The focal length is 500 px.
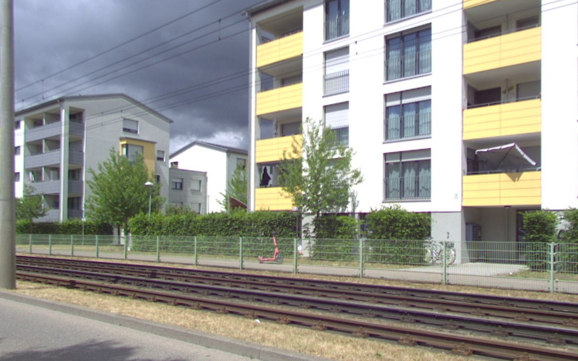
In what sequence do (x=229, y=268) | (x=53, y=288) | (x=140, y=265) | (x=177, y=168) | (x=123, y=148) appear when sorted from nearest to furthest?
(x=53, y=288)
(x=229, y=268)
(x=140, y=265)
(x=123, y=148)
(x=177, y=168)

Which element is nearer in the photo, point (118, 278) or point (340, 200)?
point (118, 278)

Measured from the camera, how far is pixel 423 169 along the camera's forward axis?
22.4 meters

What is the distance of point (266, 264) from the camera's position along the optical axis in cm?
1953

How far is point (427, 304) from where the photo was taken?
11.0 m

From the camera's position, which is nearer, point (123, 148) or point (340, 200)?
point (340, 200)

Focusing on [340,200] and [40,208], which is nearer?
[340,200]

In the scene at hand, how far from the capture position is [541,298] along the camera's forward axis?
11016 mm

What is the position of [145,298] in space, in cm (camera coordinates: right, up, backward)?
(-317, -254, -1080)

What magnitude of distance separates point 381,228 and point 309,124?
8.64 m

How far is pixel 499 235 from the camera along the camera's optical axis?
21.7 m

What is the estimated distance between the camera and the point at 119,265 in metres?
22.3

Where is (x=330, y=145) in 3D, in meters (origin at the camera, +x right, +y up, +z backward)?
(1.94, 1.60, -23.56)

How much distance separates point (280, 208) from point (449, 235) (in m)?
9.71

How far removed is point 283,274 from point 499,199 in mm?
9393

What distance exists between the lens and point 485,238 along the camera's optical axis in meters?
22.1

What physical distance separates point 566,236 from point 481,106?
8655 millimetres

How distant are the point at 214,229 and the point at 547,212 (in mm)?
15610

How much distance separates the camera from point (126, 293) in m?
11.3

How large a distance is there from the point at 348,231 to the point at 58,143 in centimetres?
3874

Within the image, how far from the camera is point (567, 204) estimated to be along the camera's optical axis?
1825 centimetres

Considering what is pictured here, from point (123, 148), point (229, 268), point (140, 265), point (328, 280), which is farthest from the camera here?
point (123, 148)

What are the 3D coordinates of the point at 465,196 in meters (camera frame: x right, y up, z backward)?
(7.38, -0.67, -20.77)
